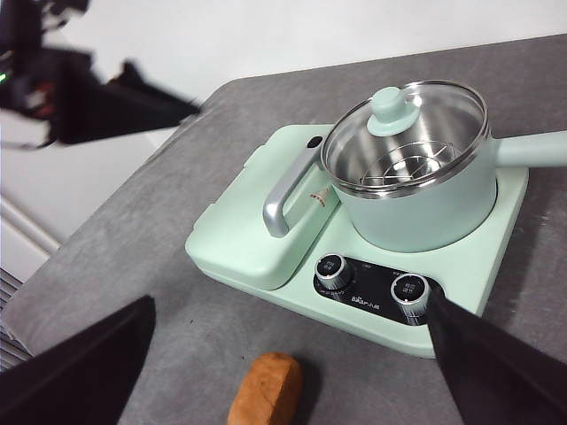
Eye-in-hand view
**Question:** Using depth, how far is the orange-brown oval potato @ (267, 397) from the lid @ (384, 155)? (in millimeters)
**Answer:** 265

**Question:** Tell me how long the lid @ (384, 155) is, end to end. (in millimeters)
**Answer:** 153

**Question:** Find the distance between the lid @ (384, 155) and the camera. (in millimeters)
**Answer:** 419

